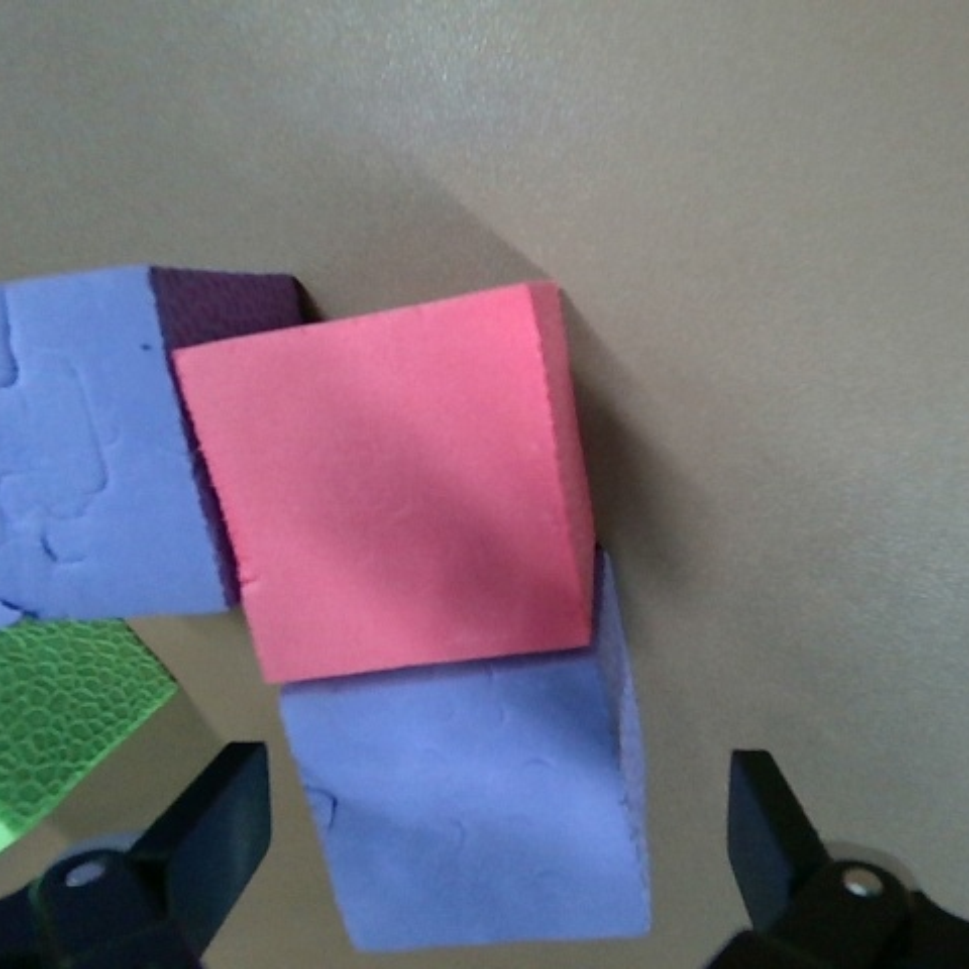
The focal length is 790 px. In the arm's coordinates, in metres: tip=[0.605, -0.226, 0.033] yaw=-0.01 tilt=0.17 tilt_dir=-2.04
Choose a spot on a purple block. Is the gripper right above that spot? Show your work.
Purple block: pixel (475, 818)
Spot straight below the gripper: (500, 788)
Error right in the picture ≈ -0.002 m
Error up in the picture ≈ 0.007 m, ignoring height (the point only appears below the landing spot because of the viewpoint)
Picture right, in the arm's axes = (cos(yaw), sin(yaw)) = (cos(-0.01), sin(-0.01)) = (1.000, -0.010)
Picture up, in the arm's axes = (-sin(yaw), cos(yaw)) = (0.010, 1.000)
Move = error right × picture right + error up × picture up = -0.002 × (1.000, -0.010) + 0.007 × (0.010, 1.000) = (-0.002, 0.007) m
Goal = tip + move = (0.605, -0.226) + (-0.002, 0.007) = (0.603, -0.219) m
Length of the move = √((-0.002)² + 0.007²) = 0.007 m
Lined up (within 0.02 m)? 0.007 < 0.02, so yes
